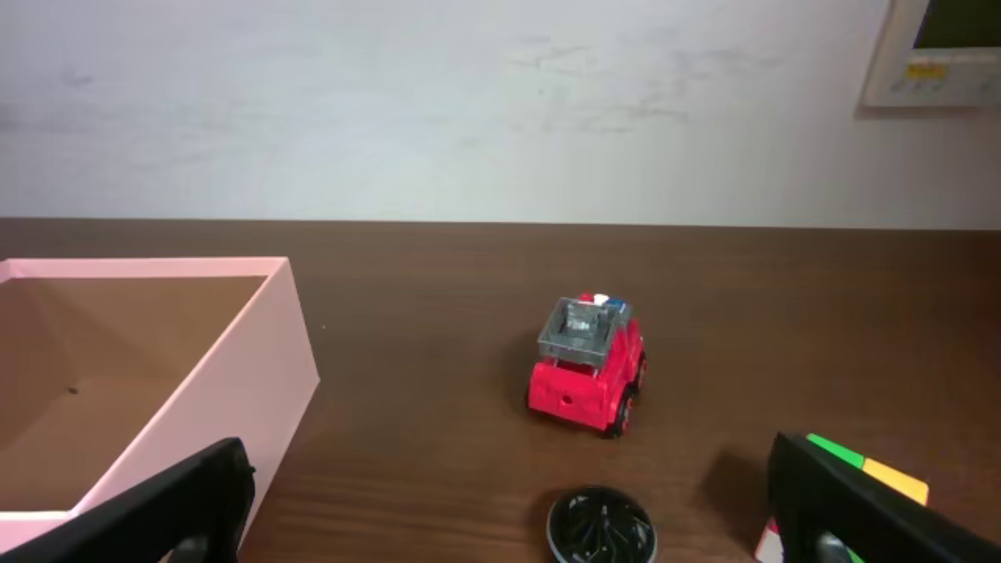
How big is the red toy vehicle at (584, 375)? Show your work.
Actual span ≈ 7.8 cm
Edge pixels: (570, 419), (610, 299)
Span in pixels = √((610 − 570)² + (419 − 299)²) = 126 px
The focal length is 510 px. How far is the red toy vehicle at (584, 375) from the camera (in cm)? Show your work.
Depth = focal length × actual span / span in pixels = 510 × 7.8 / 126 = 31.6 cm
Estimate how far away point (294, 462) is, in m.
0.307
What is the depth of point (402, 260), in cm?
53.8
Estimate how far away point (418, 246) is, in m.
0.568
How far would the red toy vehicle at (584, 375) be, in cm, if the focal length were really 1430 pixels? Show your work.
Depth = focal length × actual span / span in pixels = 1430 × 7.8 / 126 = 88.5 cm
